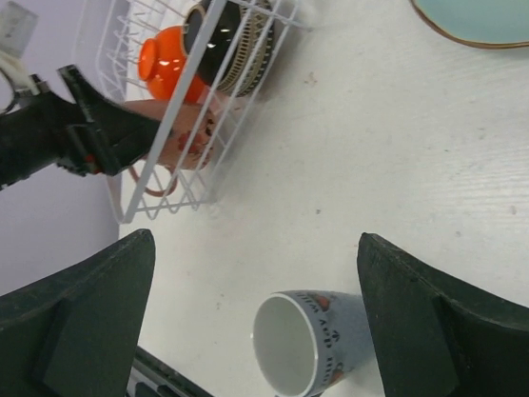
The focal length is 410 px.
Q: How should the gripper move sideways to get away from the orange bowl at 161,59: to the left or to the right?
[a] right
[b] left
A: [a]
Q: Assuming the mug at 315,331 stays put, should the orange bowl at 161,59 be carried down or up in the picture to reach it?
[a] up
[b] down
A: [b]
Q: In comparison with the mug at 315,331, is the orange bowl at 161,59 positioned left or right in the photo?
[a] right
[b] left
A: [b]
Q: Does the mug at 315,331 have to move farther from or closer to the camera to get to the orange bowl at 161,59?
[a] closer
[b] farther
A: [b]
